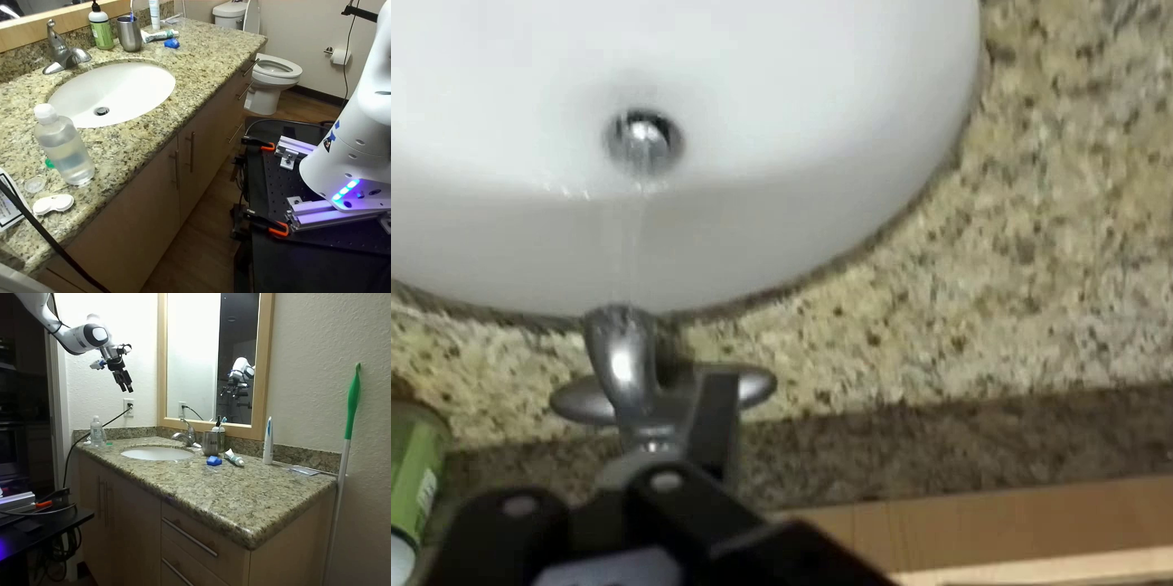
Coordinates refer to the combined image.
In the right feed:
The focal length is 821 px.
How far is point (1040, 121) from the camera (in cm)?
44.7
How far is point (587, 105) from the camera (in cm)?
42.3
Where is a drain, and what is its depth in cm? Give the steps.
Position in the image: (644, 141)
Endpoints: (614, 120), (674, 163)
Size in pixels = √((674 - 614)² + (163 - 120)²) = 74 px
True size ≈ 3.8 cm
Depth = focal length · true size / size in pixels = 821 · 3.8 / 74 = 42.2 cm
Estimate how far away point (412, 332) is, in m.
0.523
